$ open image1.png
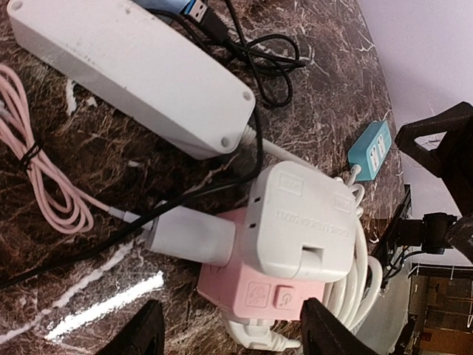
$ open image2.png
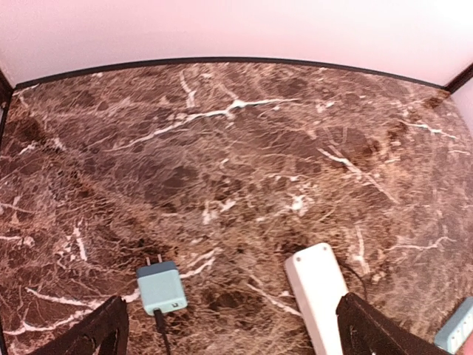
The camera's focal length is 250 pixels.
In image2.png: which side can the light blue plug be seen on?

left

